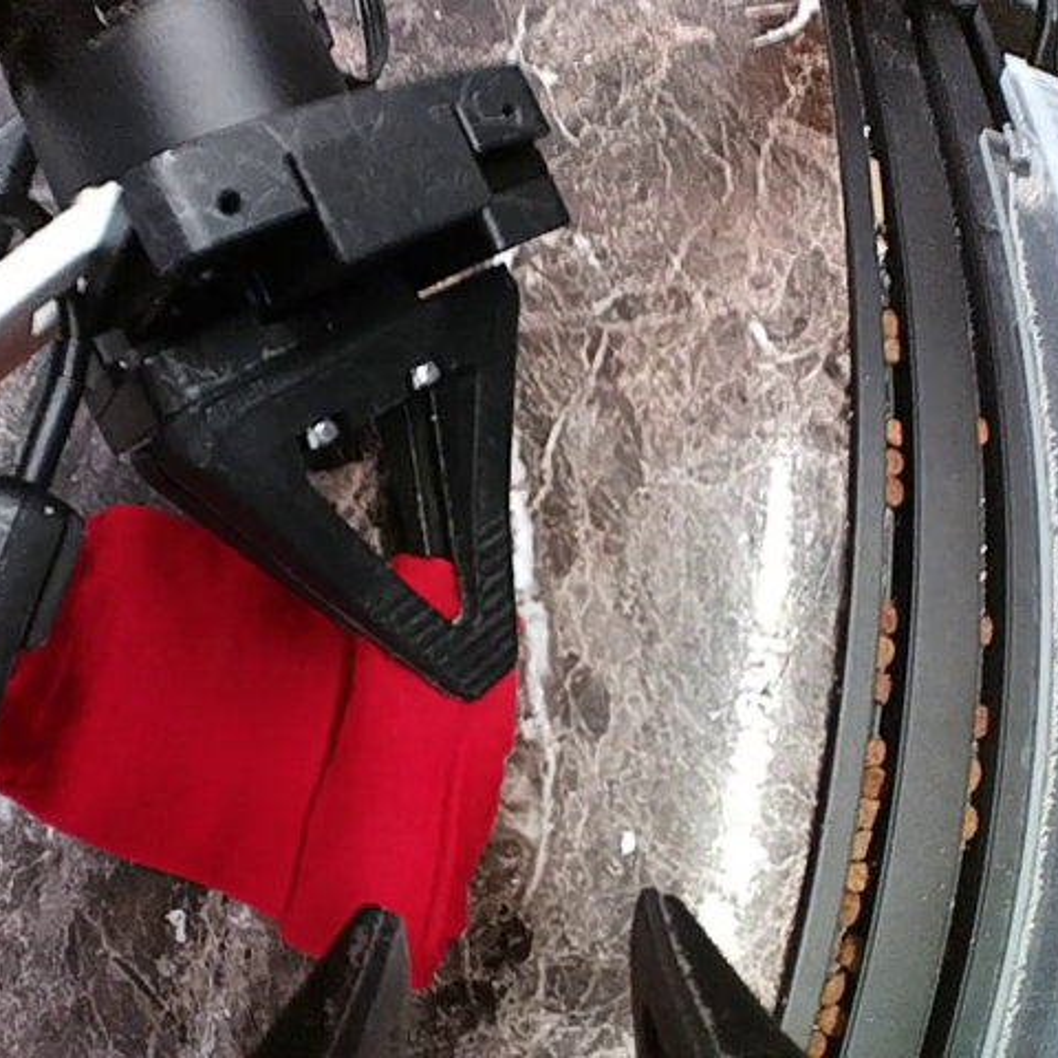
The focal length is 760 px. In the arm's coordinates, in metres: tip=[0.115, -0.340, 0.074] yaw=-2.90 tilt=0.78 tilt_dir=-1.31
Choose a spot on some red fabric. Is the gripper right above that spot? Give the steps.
Red fabric: pixel (199, 728)
Where the gripper would land: (521, 879)
Gap right in the image ≈ -0.072 m
Gap up in the image ≈ 0.031 m
Image right, in the arm's axes = (cos(yaw), sin(yaw)) = (cos(-2.90), sin(-2.90)) = (-0.971, -0.239)
Image up, in the arm's axes = (-sin(yaw), cos(yaw)) = (0.239, -0.971)
Move = gap right × image right + gap up × image up = -0.072 × (-0.971, -0.239) + 0.031 × (0.239, -0.971) = (0.077, -0.013) m
New position = tip + move = (0.115, -0.340) + (0.077, -0.013) = (0.192, -0.353) m
Length of the move = √(0.077² + (-0.013)²) = 0.078 m
Lined up (within 0.02 m)? 0.078 ≥ 0.02, so no
